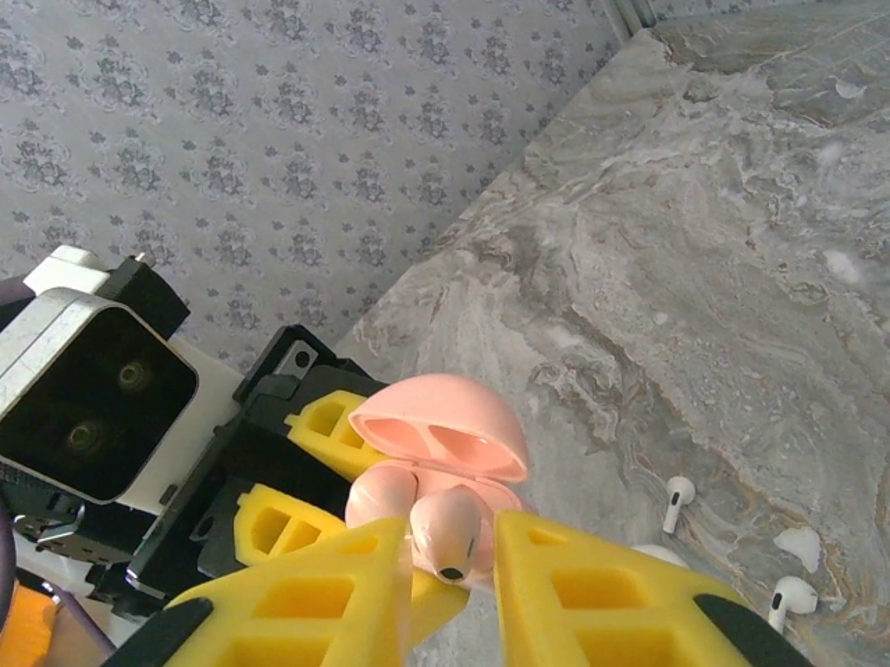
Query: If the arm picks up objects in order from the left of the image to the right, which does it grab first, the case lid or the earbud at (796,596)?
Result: The case lid
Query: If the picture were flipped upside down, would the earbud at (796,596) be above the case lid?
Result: Yes
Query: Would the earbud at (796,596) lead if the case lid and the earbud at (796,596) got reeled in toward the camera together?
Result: No
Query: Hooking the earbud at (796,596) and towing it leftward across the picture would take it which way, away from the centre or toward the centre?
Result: Toward the centre
